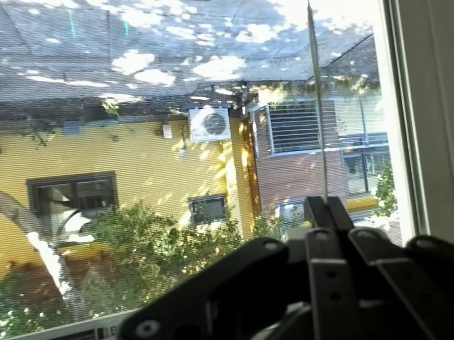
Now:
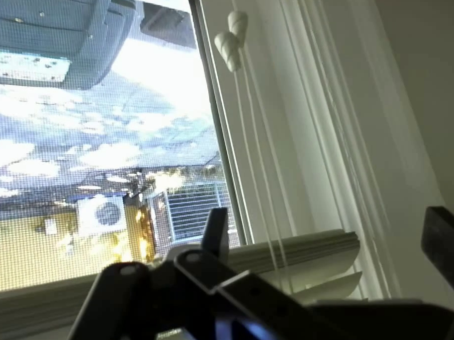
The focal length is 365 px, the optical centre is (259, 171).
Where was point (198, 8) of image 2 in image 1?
out of view
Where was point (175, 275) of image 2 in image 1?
on the gripper
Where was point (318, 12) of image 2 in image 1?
out of view
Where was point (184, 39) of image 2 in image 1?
out of view
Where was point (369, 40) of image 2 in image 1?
out of view
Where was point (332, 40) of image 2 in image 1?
out of view
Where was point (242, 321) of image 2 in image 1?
on the gripper
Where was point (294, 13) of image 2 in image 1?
out of view
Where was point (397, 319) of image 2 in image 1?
on the gripper
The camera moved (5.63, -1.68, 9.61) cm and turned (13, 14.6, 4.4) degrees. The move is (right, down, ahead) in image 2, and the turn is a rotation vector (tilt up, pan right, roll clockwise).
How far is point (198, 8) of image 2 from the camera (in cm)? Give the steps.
Match in image 1: out of view, so can't triangulate
Depth by eye ≈ 32.0 cm
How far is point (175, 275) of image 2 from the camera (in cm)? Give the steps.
Match in image 1: it moves with the camera, so can't triangulate
Depth by eye ≈ 11.1 cm
